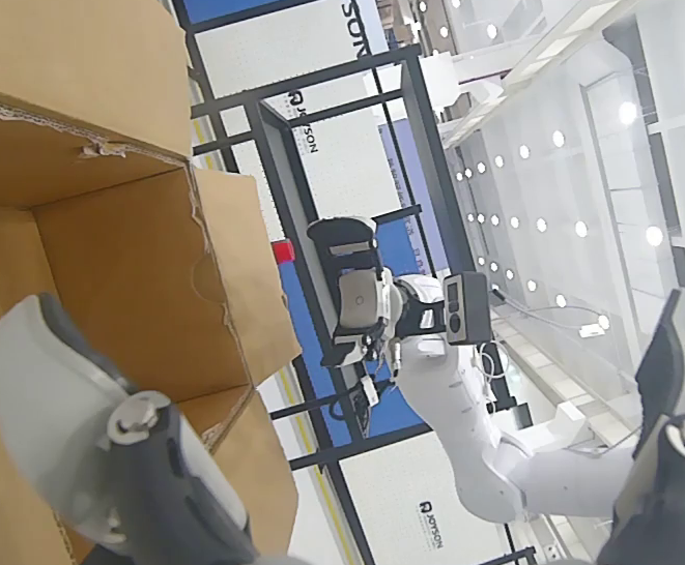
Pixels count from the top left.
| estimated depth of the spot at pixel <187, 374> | 0.52 m |
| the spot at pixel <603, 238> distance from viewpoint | 5.46 m |
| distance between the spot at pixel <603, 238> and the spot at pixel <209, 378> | 5.92 m |
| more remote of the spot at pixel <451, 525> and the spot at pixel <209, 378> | the spot at pixel <451, 525> |
